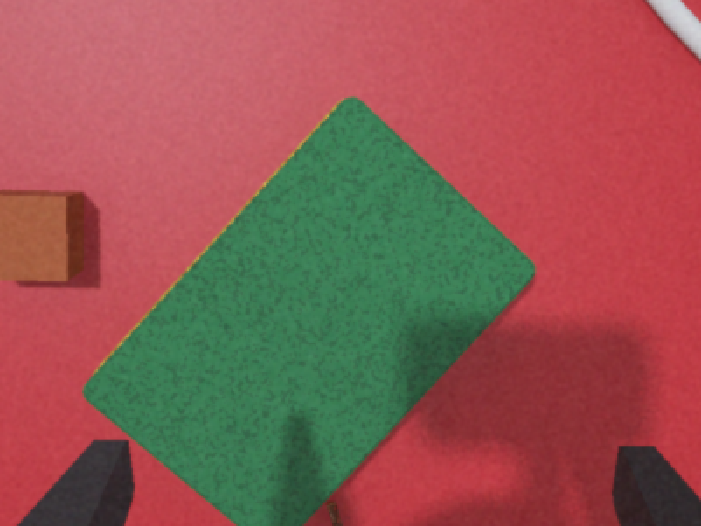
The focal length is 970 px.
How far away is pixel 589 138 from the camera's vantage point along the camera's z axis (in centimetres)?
27.1

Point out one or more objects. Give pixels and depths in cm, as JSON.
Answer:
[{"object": "sponge", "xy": [310, 325], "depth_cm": 24.3}, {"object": "cube", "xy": [32, 235], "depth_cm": 24.2}]

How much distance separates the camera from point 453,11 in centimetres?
26.4

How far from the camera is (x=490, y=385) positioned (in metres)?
0.28

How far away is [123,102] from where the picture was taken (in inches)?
10.26

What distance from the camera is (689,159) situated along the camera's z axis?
10.78 inches

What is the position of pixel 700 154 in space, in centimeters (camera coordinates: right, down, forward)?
(9.9, -3.1, 27.4)

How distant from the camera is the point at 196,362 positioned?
242mm

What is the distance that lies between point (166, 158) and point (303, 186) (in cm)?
4.7

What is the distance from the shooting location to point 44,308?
26.6 centimetres

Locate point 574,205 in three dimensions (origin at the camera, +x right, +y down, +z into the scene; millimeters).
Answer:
(63, -16, 273)

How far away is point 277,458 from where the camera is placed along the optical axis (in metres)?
0.25
